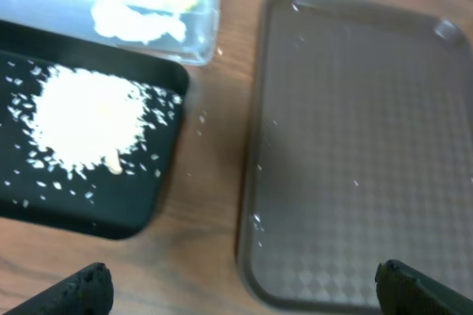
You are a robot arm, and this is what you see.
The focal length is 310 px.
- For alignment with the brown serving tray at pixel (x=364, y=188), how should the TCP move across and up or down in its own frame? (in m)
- 0.13 meters right, 0.10 meters down.
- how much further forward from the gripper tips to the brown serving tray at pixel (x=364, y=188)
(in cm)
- Approx. 22 centimeters.
